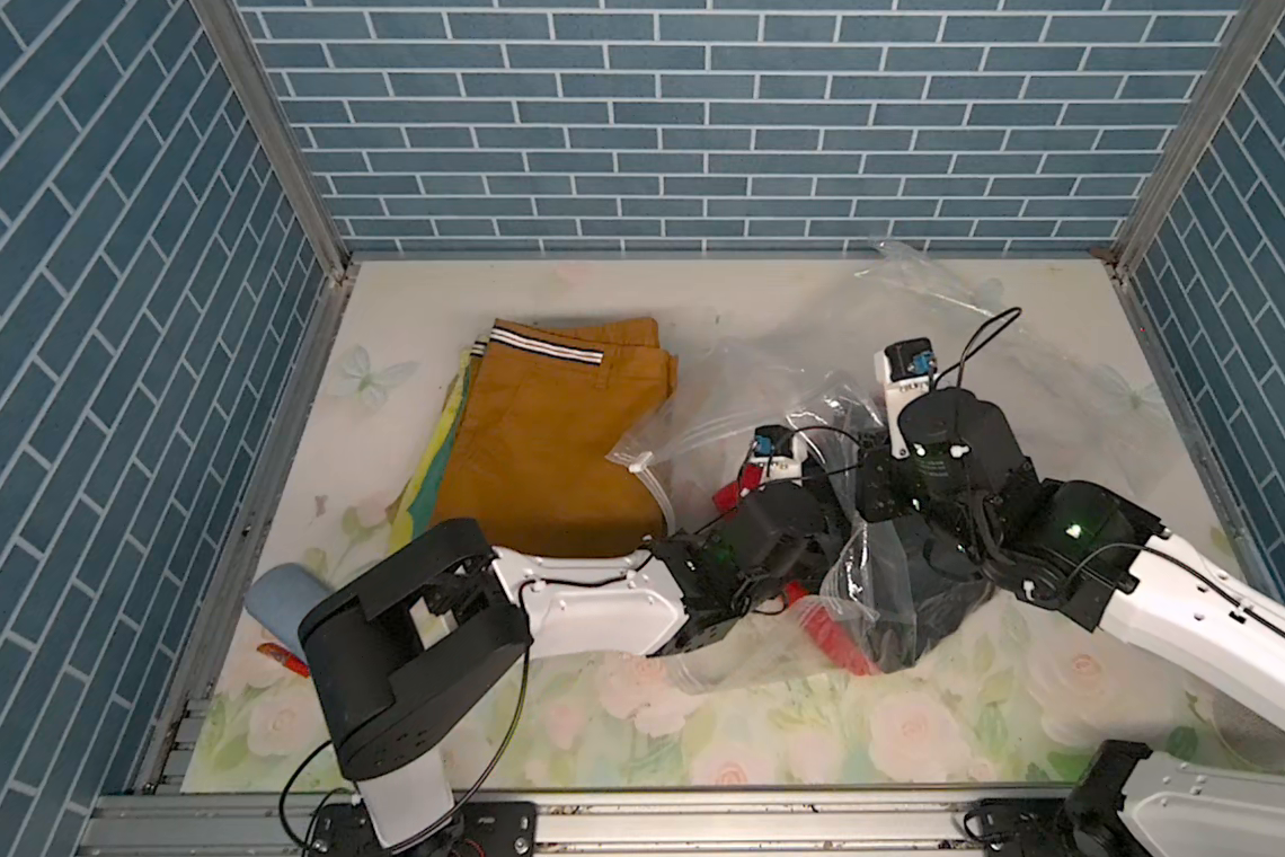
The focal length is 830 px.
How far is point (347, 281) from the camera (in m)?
1.226
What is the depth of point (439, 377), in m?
1.081
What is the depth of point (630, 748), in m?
0.810
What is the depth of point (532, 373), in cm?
93.8
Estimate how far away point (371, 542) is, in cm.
94.2
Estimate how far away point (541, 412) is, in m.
0.926
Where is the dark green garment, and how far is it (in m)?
(421, 522), 0.874 m
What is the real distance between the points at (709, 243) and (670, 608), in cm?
73.9
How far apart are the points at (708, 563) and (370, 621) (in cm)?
28.9
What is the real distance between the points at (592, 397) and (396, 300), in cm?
42.3
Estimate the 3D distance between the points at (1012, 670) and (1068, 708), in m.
0.061
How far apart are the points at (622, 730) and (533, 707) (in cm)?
9.3
